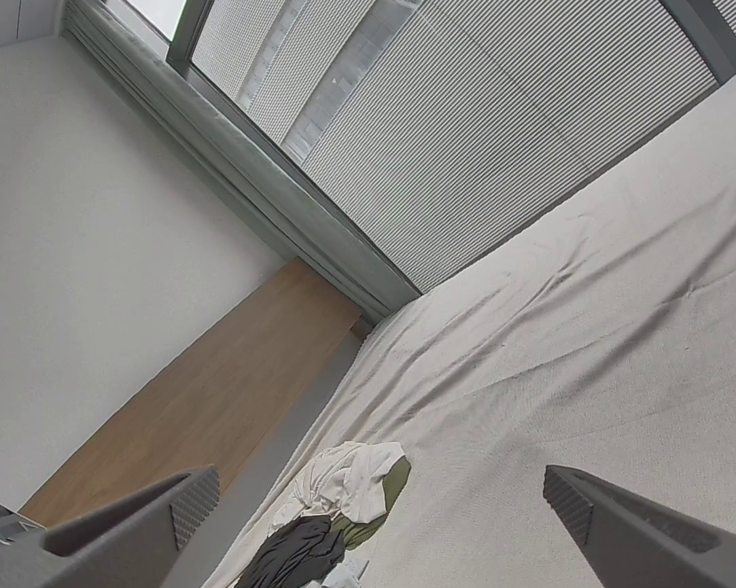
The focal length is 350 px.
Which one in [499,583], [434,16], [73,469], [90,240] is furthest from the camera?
[90,240]

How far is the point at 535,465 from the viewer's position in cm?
35.6

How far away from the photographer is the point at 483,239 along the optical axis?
1261 mm

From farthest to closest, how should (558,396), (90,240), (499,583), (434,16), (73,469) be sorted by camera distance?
(90,240) > (434,16) > (73,469) > (558,396) > (499,583)

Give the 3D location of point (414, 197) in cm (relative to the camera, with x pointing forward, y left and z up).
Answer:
(130.9, -17.7, 36.9)

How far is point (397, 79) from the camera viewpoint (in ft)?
3.600

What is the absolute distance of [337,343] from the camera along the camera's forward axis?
4.683ft

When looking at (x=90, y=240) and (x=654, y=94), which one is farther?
(x=90, y=240)

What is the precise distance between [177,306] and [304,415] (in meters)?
0.608

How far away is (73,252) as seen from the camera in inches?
41.28

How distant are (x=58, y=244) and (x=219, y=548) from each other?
3.778ft

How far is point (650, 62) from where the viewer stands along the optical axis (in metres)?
0.720

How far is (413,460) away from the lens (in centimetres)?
56.0

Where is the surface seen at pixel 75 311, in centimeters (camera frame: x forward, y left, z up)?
(97.7, 97.7, -5.7)

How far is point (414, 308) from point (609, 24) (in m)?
1.141

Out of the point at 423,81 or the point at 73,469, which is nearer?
the point at 73,469

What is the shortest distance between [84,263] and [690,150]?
69.61 inches

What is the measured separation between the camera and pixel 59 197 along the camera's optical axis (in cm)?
108.3

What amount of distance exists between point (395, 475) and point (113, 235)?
1301 mm

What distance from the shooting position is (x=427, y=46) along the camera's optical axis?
0.997 metres

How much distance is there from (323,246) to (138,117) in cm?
117.0

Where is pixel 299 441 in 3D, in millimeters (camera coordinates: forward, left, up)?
(1151, 238, -504)

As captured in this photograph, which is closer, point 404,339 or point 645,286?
point 645,286
